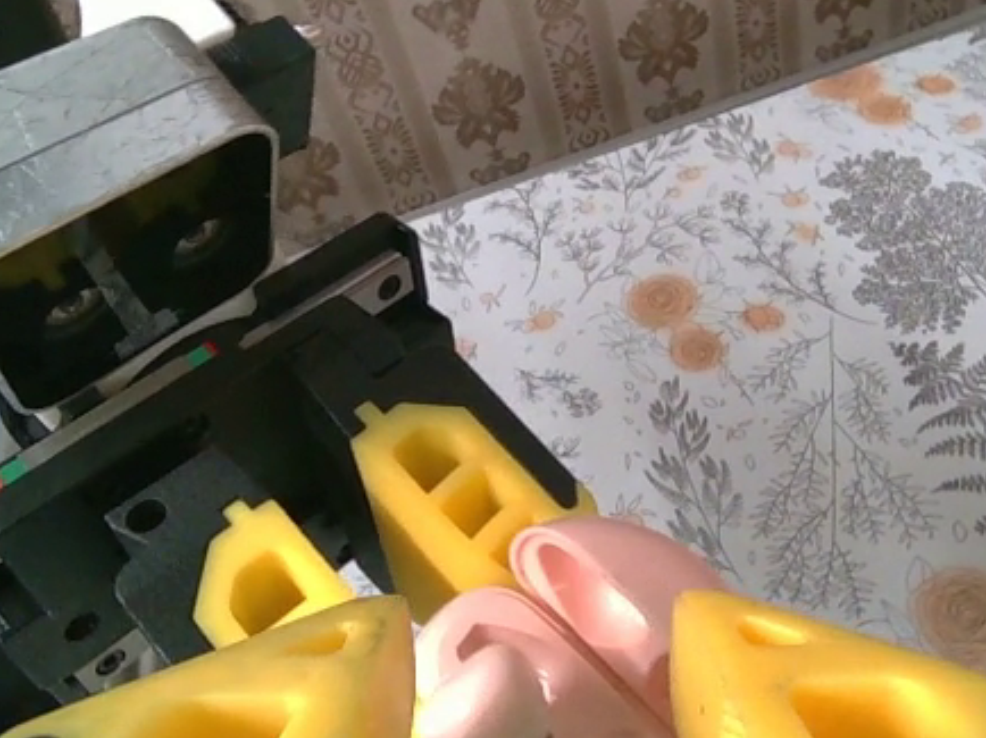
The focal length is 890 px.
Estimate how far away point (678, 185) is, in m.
0.555
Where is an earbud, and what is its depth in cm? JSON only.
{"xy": [500, 686], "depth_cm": 11.5}
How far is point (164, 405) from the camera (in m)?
0.147
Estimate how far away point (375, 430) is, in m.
0.148
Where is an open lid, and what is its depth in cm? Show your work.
Location: (616, 571)
Opposite edges: (586, 639), (677, 544)
Size in pixels = √((677 - 586)² + (639 - 544)²) = 132 px
Physical size ≈ 1.9 cm
Depth = focal length · physical size / size in pixels = 890 · 1.9 / 132 = 12.8 cm
